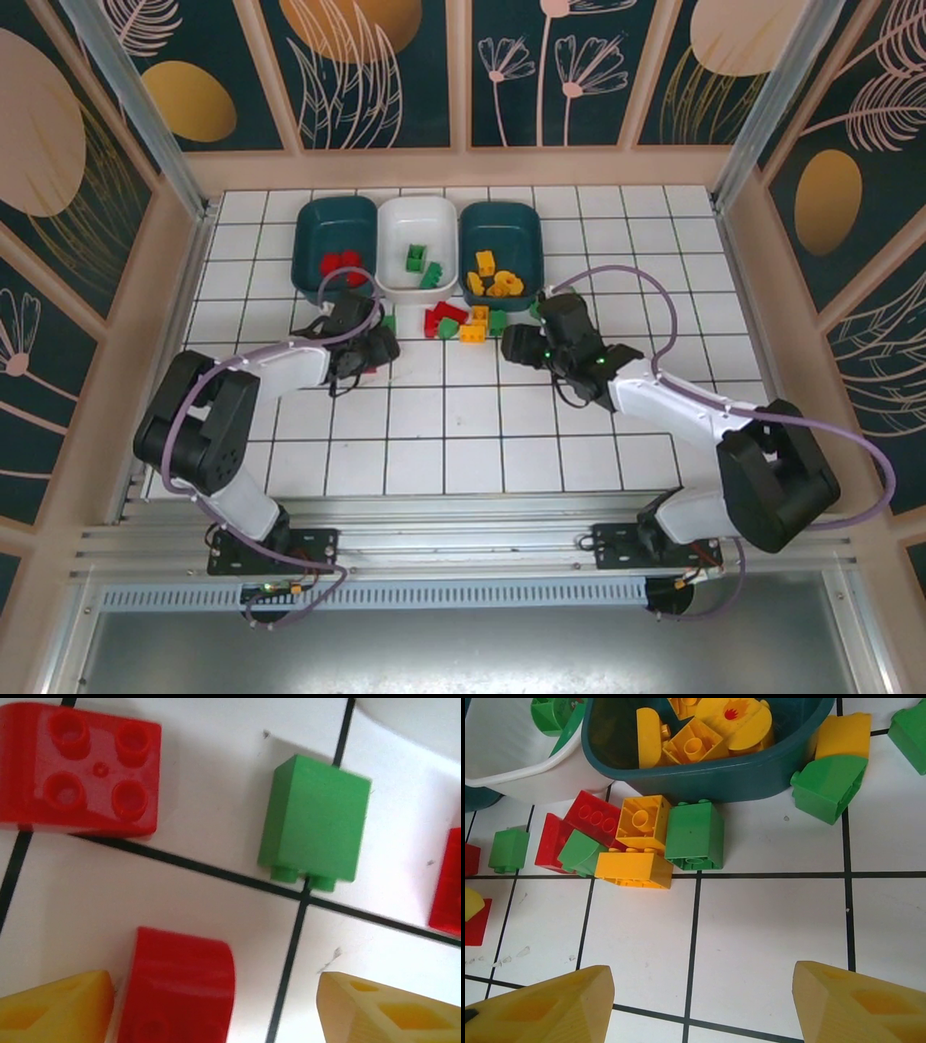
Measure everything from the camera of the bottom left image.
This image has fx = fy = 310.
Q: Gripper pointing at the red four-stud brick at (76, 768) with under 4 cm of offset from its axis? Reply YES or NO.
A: NO
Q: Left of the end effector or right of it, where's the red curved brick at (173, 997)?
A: Left
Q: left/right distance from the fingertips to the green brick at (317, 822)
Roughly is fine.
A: Right by 3 cm
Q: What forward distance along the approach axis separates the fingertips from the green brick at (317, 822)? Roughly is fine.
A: 3 cm
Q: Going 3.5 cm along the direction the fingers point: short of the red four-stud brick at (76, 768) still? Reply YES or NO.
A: NO
